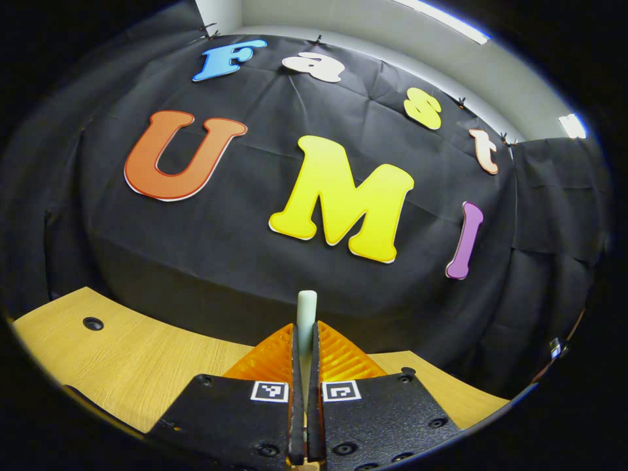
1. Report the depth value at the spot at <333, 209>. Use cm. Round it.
around 49 cm
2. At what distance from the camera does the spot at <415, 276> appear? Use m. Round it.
around 0.55 m
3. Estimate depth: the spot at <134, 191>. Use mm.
around 350 mm
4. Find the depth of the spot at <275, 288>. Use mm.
around 453 mm
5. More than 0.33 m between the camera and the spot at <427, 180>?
yes
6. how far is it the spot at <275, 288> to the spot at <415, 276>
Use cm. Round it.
around 41 cm
